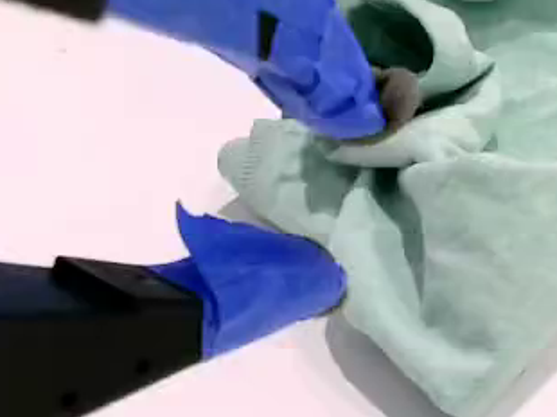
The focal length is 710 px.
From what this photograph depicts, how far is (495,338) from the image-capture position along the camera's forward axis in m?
0.186

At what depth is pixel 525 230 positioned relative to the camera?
0.619 ft

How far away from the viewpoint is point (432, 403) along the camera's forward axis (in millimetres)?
208

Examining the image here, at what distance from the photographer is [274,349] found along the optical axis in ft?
0.816

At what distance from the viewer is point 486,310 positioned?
0.188 metres

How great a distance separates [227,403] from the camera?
0.233 m

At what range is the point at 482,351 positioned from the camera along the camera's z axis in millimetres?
187
